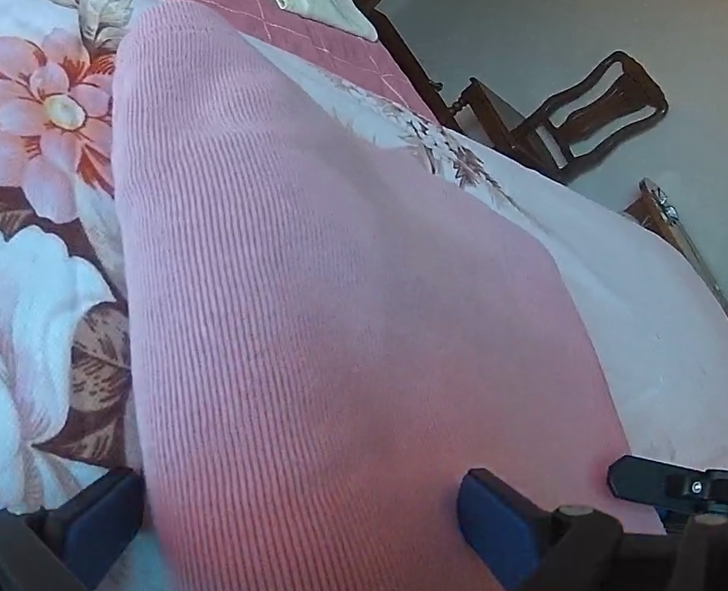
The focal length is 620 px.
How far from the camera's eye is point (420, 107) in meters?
1.134

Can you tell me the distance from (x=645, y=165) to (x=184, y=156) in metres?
2.377

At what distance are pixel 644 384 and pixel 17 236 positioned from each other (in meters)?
0.412

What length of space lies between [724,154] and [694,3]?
0.651m

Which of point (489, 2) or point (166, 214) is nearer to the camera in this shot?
point (166, 214)

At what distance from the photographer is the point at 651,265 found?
25.03 inches

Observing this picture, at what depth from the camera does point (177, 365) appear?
13.7 cm

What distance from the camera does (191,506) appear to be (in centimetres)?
12.2

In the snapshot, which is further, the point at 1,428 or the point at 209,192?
the point at 209,192

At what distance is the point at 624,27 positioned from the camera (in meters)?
2.277

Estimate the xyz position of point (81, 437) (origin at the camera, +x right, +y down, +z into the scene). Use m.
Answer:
(-0.066, 0.033, 0.133)

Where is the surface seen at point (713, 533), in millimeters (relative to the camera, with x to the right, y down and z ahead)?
(58, 37, 84)

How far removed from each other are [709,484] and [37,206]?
271 mm

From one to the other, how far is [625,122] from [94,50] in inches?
95.55

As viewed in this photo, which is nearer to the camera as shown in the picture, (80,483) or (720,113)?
(80,483)

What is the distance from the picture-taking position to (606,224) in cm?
59.1

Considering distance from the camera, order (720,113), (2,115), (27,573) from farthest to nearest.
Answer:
(720,113) → (2,115) → (27,573)

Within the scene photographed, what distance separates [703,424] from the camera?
483 mm

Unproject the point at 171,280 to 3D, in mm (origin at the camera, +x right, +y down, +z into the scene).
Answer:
(-47, -4, 148)

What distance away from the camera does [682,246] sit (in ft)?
6.061

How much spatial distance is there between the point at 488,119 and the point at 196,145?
90.24 inches

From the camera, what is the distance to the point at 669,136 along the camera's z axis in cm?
213.0

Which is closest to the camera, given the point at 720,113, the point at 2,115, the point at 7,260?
the point at 7,260
